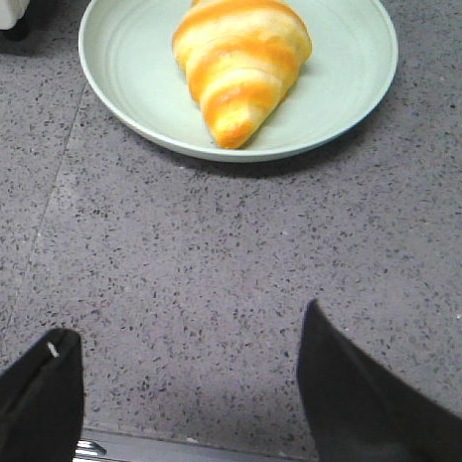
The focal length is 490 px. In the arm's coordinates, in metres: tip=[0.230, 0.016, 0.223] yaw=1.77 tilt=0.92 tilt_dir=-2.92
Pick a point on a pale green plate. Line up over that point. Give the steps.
Pale green plate: at (126, 71)
Spot straight below the gripper: (197, 443)
Gap right in the picture: about -0.039 m
Gap up in the picture: about 0.224 m
Picture right, in the arm's axes = (cos(yaw), sin(yaw)) = (cos(1.77), sin(1.77)) = (-0.198, 0.980)
Picture up, in the arm's axes = (-sin(yaw), cos(yaw)) = (-0.980, -0.198)
Move = gap right * picture right + gap up * picture up = -0.039 * (-0.198, 0.980) + 0.224 * (-0.980, -0.198) = (-0.212, -0.083) m
New position = tip + move = (0.230, 0.016) + (-0.212, -0.083) = (0.018, -0.067) m
Distance to move = sqrt((-0.212)^2 + (-0.083)^2) = 0.228 m
Lined up before the move (within 0.02 m)? 0.228 >= 0.02, so no
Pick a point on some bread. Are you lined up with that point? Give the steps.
Bread: at (240, 69)
Spot straight below the gripper: (197, 443)
Gap right in the picture: about 0.030 m
Gap up in the picture: about 0.186 m
Picture right, in the arm's axes = (cos(yaw), sin(yaw)) = (cos(1.77), sin(1.77)) = (-0.198, 0.980)
Picture up, in the arm's axes = (-sin(yaw), cos(yaw)) = (-0.980, -0.198)
Move = gap right * picture right + gap up * picture up = 0.030 * (-0.198, 0.980) + 0.186 * (-0.980, -0.198) = (-0.188, -0.007) m
New position = tip + move = (0.230, 0.016) + (-0.188, -0.007) = (0.042, 0.009) m
Distance to move = sqrt((-0.188)^2 + (-0.007)^2) = 0.188 m
Lined up (within 0.02 m)? 0.188 >= 0.02, so no
